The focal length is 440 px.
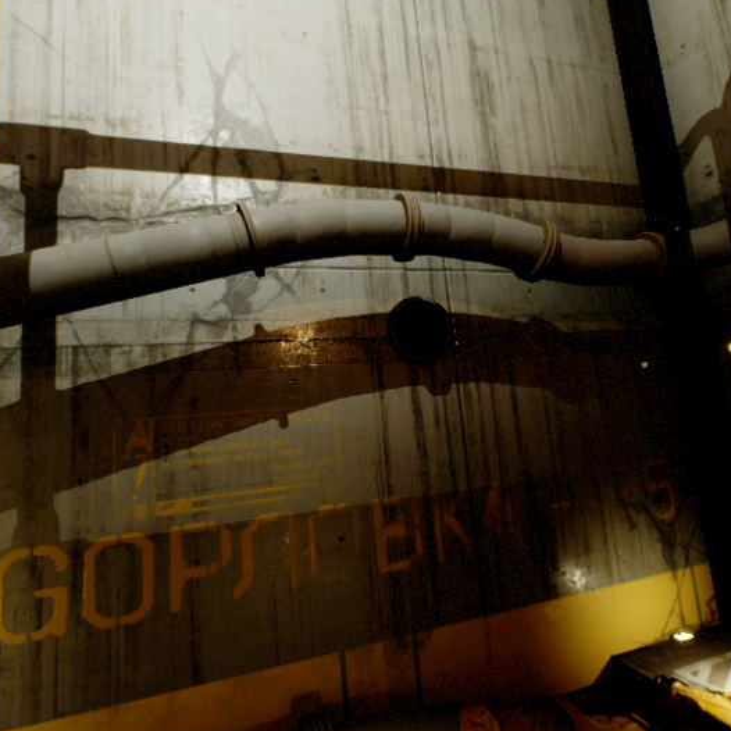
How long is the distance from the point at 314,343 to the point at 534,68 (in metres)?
5.30

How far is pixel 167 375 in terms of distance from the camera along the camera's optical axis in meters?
4.57

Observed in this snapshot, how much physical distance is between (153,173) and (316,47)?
261 centimetres

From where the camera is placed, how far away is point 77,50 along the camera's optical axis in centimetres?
488

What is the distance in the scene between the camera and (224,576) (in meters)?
4.39

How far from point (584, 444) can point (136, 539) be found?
516 centimetres

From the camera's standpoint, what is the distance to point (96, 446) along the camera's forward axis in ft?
14.2

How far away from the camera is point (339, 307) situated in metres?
5.10

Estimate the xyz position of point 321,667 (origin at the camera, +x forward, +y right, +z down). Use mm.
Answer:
(4458, -425, 3014)

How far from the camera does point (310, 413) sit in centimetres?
484

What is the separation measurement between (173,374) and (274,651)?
289 cm

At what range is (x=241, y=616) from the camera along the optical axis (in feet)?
14.3

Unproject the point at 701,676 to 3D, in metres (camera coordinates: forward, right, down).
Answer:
(4.59, 3.62, 3.35)

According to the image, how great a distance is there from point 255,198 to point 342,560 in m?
4.07

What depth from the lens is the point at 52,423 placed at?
4.28 m

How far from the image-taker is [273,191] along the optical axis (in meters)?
5.14

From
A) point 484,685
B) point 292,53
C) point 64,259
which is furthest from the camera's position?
point 292,53

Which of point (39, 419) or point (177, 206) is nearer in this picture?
point (39, 419)

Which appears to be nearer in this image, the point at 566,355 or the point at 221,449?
the point at 221,449

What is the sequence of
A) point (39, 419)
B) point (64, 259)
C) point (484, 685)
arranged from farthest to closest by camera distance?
1. point (484, 685)
2. point (39, 419)
3. point (64, 259)

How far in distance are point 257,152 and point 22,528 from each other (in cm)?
441

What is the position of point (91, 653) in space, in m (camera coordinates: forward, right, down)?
(4.06, -2.41, 2.55)
